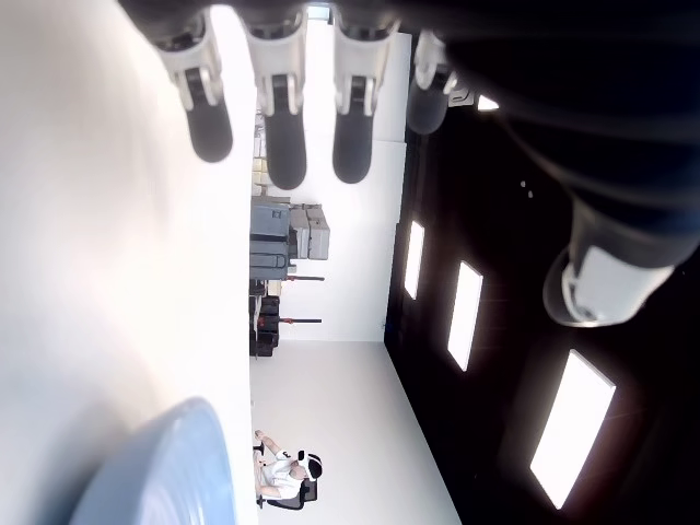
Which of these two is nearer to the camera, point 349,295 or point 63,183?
point 63,183

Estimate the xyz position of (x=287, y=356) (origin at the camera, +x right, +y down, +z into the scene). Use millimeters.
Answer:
(-704, 977, 5195)

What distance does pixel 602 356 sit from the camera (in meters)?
2.248

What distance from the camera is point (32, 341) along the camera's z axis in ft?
0.210

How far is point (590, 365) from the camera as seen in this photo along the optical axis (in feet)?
7.142

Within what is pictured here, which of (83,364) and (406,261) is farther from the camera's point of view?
(406,261)

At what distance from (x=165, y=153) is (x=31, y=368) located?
0.097 meters

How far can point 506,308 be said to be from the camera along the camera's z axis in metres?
3.314

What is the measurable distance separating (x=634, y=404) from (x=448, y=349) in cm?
227.1

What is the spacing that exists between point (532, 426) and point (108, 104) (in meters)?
3.253

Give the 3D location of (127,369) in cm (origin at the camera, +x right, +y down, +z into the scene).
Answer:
(-6.2, 2.7, 11.5)

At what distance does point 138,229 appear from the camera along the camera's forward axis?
0.399 ft

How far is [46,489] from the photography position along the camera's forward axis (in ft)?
0.203

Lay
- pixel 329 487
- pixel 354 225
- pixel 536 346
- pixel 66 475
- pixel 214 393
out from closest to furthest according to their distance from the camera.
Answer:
pixel 66 475
pixel 214 393
pixel 536 346
pixel 329 487
pixel 354 225

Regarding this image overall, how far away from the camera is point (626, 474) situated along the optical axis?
1851 millimetres

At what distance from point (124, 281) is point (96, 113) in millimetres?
48

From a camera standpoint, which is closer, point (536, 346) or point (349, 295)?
point (536, 346)

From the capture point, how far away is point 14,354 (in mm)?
58

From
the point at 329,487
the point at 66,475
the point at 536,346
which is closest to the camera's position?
the point at 66,475

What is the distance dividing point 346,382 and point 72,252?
16.231ft

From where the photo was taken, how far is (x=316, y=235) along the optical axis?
15.102ft

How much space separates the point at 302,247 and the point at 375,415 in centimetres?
185.1

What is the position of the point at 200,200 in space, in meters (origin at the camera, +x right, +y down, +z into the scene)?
(-0.070, -0.033, 0.207)
